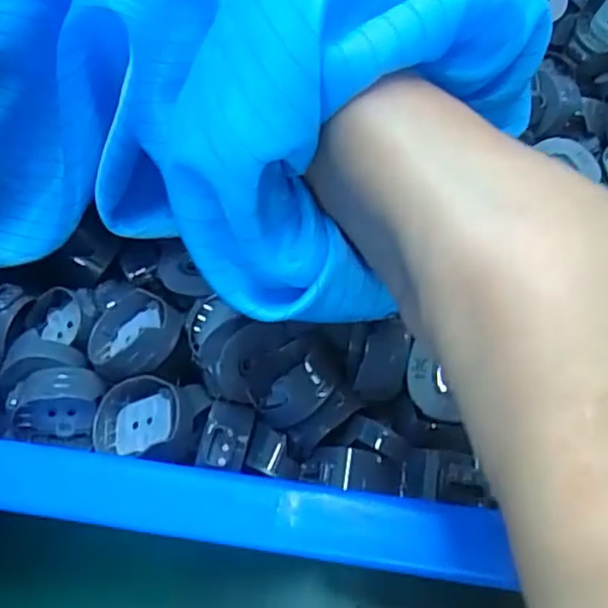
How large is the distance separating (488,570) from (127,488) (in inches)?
3.45

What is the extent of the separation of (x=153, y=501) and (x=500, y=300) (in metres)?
0.111

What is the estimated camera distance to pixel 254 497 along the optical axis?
16.1cm

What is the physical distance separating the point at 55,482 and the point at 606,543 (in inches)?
5.32

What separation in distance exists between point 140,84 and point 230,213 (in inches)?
2.78

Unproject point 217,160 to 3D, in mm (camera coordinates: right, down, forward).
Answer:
(-15, -26, 112)

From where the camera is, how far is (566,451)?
0.078 m

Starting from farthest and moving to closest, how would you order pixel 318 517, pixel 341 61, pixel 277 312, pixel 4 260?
1. pixel 4 260
2. pixel 318 517
3. pixel 277 312
4. pixel 341 61

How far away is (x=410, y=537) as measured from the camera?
0.154m

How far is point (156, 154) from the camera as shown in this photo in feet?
0.566

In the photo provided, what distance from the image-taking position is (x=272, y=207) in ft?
0.453

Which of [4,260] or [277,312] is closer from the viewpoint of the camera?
[277,312]

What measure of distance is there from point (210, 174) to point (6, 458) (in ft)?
0.338

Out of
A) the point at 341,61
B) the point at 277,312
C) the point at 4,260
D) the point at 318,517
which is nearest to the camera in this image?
the point at 341,61

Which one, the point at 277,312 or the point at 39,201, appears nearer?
the point at 277,312

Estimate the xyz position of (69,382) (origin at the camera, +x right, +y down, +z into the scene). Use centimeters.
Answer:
(-7.3, 2.4, 20.5)

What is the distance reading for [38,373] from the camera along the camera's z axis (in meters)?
0.205

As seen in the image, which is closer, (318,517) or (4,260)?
(318,517)

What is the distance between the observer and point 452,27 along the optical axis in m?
0.114

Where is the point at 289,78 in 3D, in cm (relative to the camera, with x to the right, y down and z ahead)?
(-0.2, -3.8, 10.5)

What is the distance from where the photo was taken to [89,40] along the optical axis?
16.7cm

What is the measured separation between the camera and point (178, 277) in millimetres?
228

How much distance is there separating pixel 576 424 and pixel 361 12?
0.258 ft
